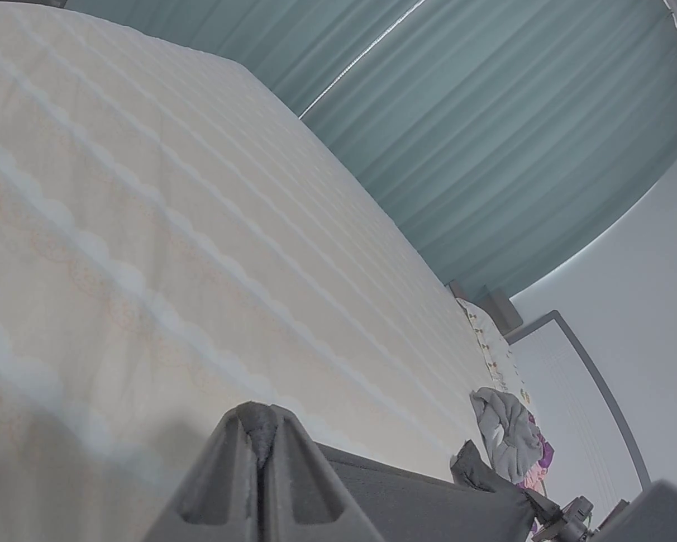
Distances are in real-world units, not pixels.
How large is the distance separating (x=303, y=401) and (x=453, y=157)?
5.034ft

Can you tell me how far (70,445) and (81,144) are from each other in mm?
206

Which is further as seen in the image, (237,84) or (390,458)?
(237,84)

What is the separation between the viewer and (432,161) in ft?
4.738

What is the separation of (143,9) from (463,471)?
2.190 meters

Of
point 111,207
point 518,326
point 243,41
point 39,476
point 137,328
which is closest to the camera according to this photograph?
point 39,476

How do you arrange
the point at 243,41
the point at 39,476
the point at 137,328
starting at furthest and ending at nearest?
the point at 243,41
the point at 137,328
the point at 39,476

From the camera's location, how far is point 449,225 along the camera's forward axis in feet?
5.380

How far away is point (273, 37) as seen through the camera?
1125mm

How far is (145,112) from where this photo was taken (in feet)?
0.799

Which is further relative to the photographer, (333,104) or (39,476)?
(333,104)

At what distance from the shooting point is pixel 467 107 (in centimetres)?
130.8

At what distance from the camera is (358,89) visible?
4.140 feet

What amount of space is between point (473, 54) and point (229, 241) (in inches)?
61.99

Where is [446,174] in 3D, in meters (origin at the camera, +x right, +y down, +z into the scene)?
(0.576, -0.493, 1.481)

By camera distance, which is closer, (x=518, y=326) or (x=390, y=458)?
(x=390, y=458)

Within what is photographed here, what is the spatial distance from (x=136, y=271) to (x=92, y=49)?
1.132 feet

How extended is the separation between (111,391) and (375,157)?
1.496 meters

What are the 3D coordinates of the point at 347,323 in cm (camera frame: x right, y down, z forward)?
(1.2, 6.1, 34.2)

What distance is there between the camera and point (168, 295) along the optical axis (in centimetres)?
15.8

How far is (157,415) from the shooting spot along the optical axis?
0.114m

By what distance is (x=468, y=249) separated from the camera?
173.0cm

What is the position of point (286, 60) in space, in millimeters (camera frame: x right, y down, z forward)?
(-195, -1008, 1183)
